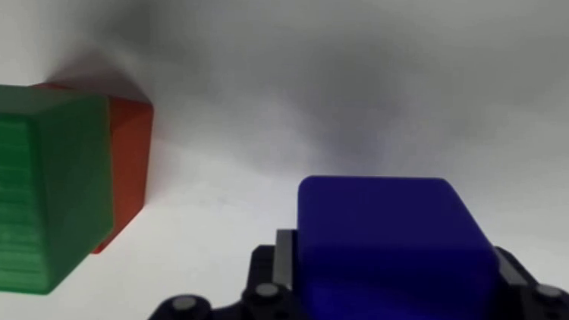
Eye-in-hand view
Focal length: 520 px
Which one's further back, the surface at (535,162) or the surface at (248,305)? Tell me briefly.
My answer is the surface at (535,162).
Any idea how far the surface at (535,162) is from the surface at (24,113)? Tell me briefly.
Best guess: 7.7 in.
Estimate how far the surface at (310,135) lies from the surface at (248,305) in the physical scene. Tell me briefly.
About 4.6 in apart.
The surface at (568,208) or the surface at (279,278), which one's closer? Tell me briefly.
The surface at (279,278) is closer.
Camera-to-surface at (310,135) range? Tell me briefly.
It's 8.9 in away.
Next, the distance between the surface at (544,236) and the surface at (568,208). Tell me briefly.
The distance is about 0.6 in.
